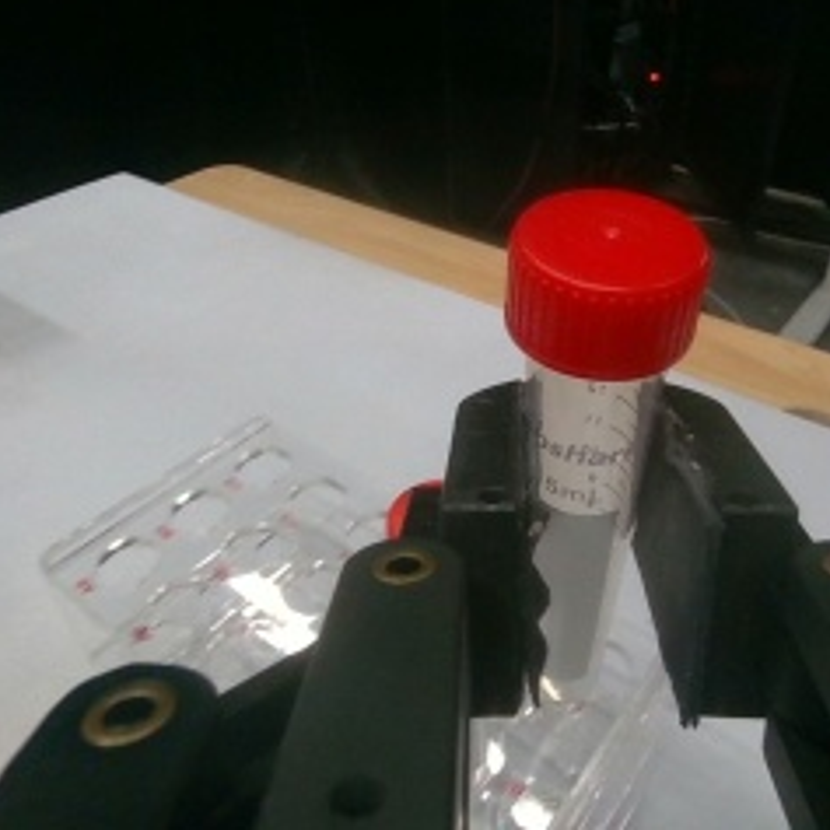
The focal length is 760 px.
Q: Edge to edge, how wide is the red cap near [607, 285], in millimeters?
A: 16
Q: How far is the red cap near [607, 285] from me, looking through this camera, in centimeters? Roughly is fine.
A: 6
